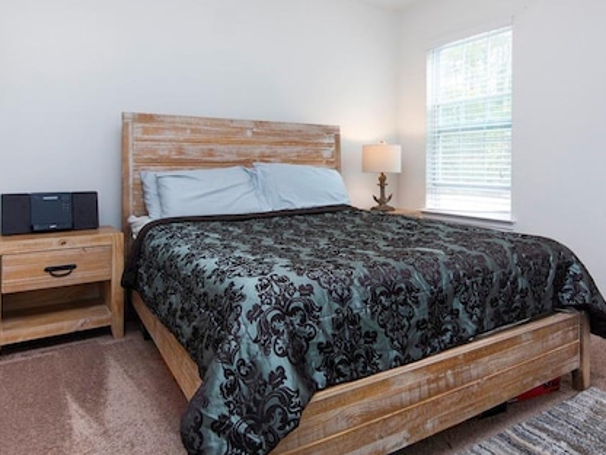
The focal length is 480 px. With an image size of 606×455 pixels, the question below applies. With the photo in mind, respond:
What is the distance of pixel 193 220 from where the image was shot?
2.68 metres

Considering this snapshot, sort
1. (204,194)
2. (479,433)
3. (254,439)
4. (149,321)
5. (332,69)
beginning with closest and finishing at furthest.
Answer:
(254,439) → (479,433) → (149,321) → (204,194) → (332,69)

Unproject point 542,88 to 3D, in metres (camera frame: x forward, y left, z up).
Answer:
(3.00, -1.53, 0.89)

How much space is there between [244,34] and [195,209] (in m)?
1.45

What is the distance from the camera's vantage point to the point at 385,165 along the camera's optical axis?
3687 mm

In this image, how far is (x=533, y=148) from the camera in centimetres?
307

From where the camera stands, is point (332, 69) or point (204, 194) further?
point (332, 69)

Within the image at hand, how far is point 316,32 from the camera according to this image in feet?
12.7

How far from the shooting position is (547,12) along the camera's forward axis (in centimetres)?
296

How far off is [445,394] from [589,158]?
2.01 meters

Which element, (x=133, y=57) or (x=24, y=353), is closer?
(x=24, y=353)

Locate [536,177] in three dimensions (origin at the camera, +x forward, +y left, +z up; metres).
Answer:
(3.06, -1.54, 0.33)

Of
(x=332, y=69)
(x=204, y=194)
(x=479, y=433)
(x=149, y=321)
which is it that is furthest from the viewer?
(x=332, y=69)

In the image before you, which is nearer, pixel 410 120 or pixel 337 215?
pixel 337 215

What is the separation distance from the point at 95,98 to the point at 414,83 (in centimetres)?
242

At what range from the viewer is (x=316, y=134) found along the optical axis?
3.73 meters

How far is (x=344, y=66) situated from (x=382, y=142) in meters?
0.68

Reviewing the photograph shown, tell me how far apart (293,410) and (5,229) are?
2.16 m

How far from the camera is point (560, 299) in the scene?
6.16 ft

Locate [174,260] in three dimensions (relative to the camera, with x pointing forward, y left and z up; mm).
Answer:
(1958, 495, -132)

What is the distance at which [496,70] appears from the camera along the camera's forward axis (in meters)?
3.34

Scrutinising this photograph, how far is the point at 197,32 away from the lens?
3.42 metres

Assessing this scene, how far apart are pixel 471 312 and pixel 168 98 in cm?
253
